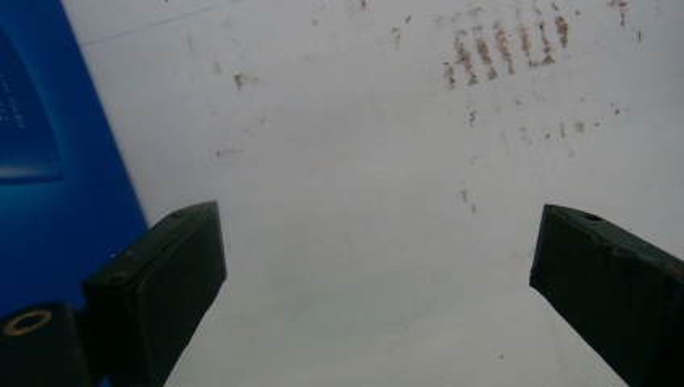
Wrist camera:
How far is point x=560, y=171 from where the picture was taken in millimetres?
205
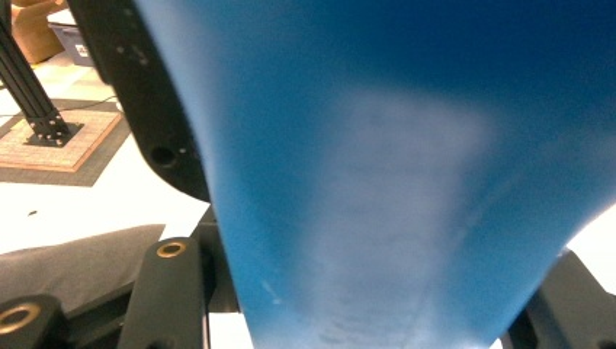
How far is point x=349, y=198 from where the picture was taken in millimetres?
49
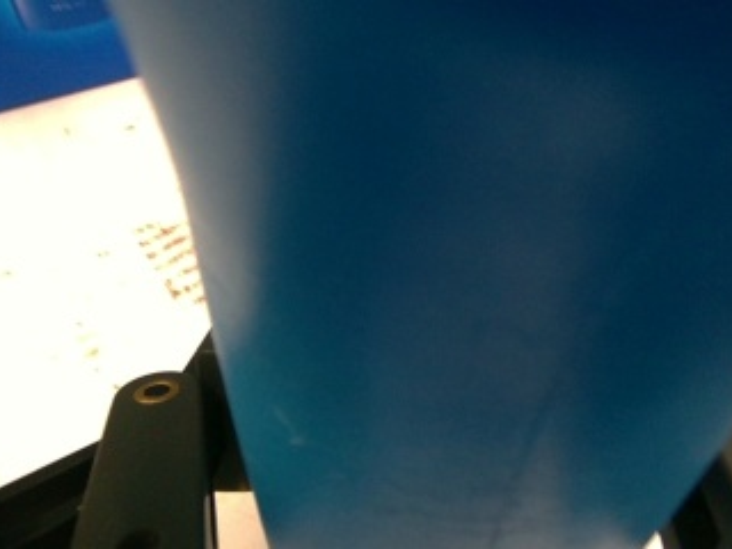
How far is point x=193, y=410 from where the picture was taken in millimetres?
73
